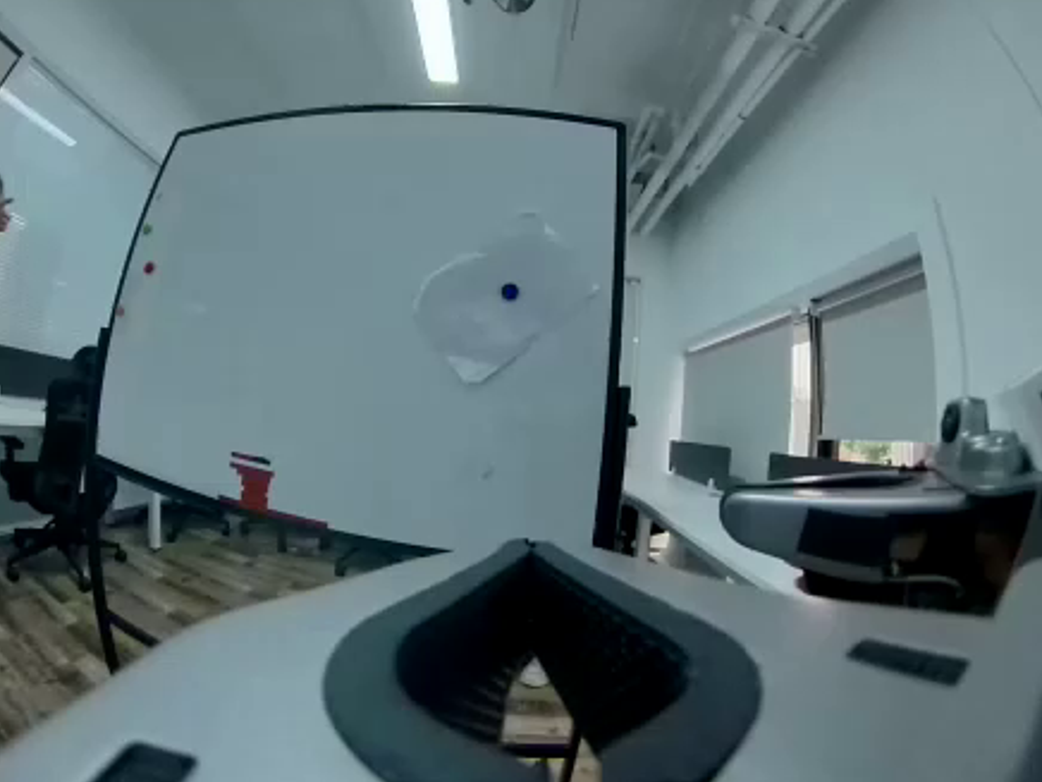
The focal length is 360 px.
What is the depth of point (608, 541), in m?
0.571
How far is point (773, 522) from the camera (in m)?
0.124
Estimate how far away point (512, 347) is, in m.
0.603
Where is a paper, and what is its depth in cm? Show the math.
Location: (491, 316)
Edges: (432, 348), (570, 244)
Span in the image = √((570 - 432)² + (348 - 244)²) = 173 px
Actual span ≈ 30.6 cm
Distance from the camera = focal length · actual span / span in the image = 360 · 30.6 / 173 = 63.7 cm
